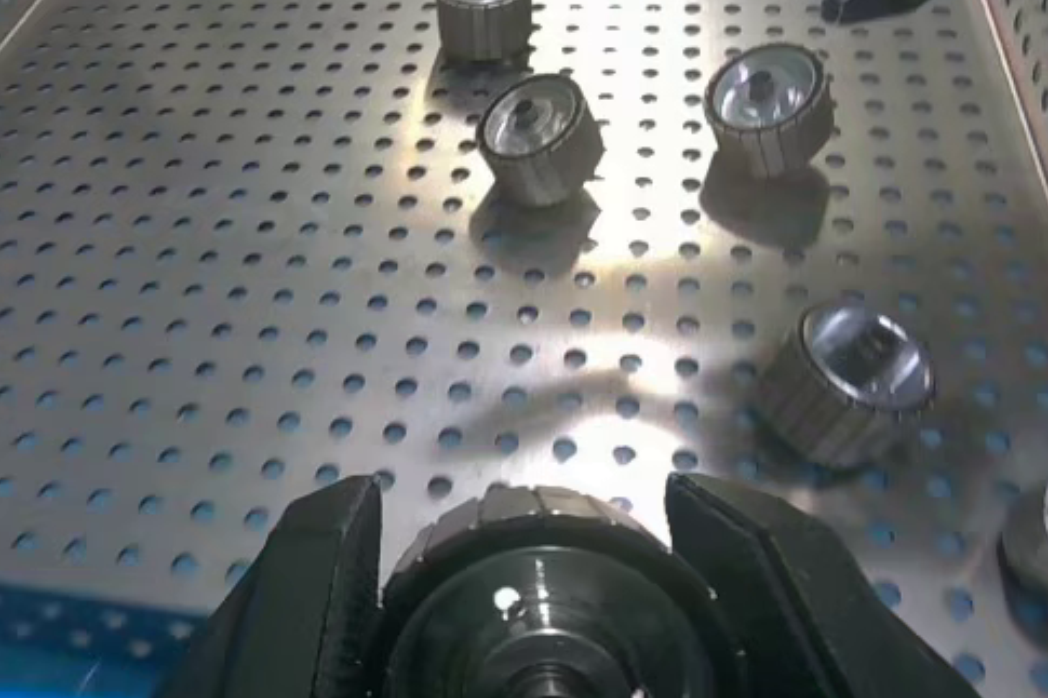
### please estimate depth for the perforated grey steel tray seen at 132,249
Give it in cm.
29.0 cm

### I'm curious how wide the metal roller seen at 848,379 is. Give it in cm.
3.9 cm

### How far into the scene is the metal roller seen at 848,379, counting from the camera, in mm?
205 mm

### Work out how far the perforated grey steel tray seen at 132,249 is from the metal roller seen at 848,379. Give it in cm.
22.7 cm

